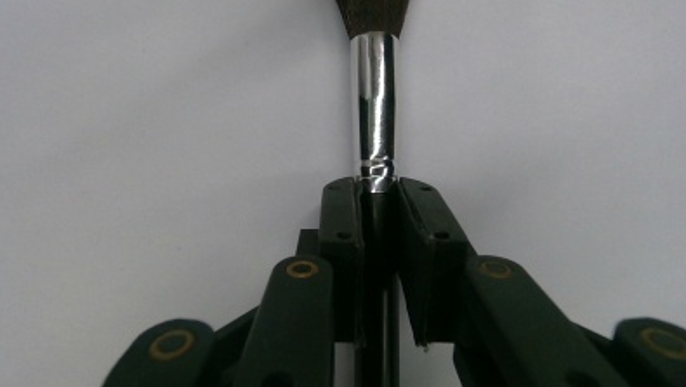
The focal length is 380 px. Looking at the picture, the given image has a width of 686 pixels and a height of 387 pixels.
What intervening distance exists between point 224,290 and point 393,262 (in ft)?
0.164

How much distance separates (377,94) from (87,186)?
0.088m

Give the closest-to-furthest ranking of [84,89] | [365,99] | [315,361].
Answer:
[315,361] < [365,99] < [84,89]

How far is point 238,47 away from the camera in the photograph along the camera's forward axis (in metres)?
0.116

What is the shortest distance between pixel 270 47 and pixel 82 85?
0.058 m

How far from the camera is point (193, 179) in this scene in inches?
4.35

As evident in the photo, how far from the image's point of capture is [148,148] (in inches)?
4.38

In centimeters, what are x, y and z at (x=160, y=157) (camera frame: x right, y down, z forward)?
(-5.4, -1.1, 11.1)

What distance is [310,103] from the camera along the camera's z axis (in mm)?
115

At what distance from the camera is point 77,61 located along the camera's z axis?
0.114 meters

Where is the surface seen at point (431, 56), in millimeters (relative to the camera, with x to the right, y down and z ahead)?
(28, -43, 119)

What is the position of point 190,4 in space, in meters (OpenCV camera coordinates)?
(-0.048, -0.060, 0.118)

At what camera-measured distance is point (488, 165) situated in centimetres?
11.5

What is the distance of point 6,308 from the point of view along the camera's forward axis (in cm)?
10.4

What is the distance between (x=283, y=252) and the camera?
109 mm

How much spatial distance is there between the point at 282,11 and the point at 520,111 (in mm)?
82

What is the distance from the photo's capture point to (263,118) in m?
0.114

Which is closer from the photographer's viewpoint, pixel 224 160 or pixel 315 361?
pixel 315 361

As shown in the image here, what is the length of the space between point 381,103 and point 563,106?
6.6 centimetres

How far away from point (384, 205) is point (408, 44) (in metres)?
0.059

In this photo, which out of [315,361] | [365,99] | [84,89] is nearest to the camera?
[315,361]

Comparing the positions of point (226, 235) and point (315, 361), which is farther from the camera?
point (226, 235)

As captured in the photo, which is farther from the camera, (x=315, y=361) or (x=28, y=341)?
(x=28, y=341)
